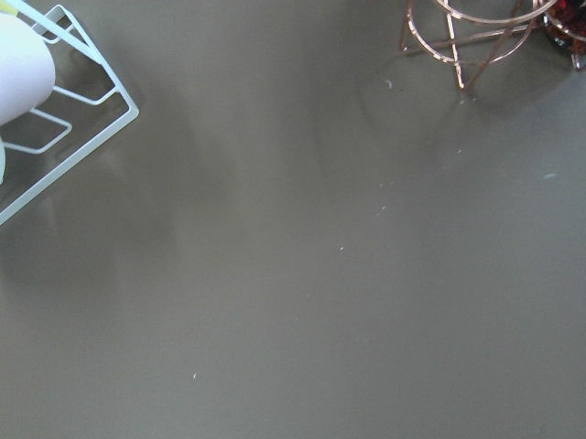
Query: is the spot at pixel (69, 152) closer than 640 millimetres to the camera
Result: Yes.
Query: Say how far the spot at pixel (259, 294) is from the spot at pixel (453, 27). [millimetres]
Result: 278 millimetres.
Query: How far is the spot at pixel (332, 172) from the spot at pixel (302, 242), in millimetres?
Result: 66 millimetres.
Query: Depth estimate for the spot at pixel (501, 384), please. [millimetres]
Result: 338 millimetres.
Query: The spot at pixel (501, 384) to the spot at pixel (282, 64), how far, in millimetres?
Result: 324 millimetres.
Query: Let me know the depth of the spot at pixel (453, 27). [millimetres]
Result: 355 millimetres.
Query: depth of the spot at pixel (332, 172)
[millimetres]
Result: 366 millimetres.
